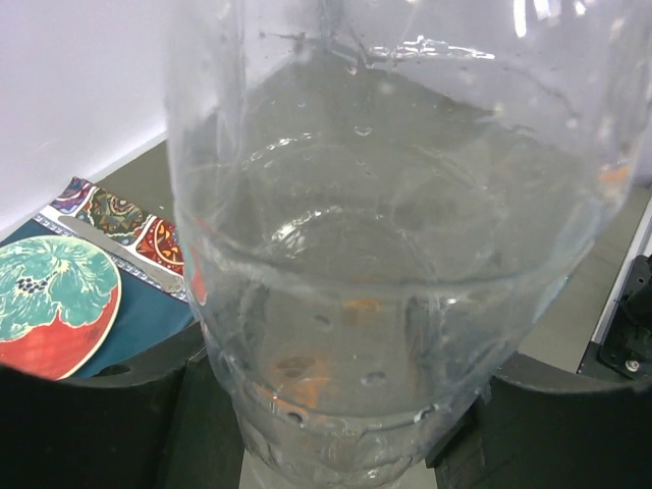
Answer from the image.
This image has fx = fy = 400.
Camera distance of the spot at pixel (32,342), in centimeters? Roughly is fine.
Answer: 46 cm.
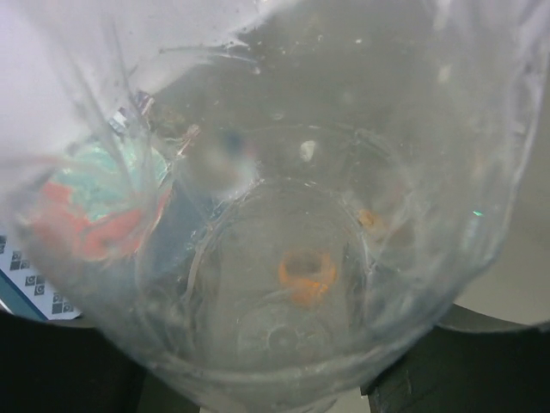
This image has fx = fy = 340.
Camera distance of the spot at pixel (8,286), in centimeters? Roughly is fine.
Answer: 48 cm.
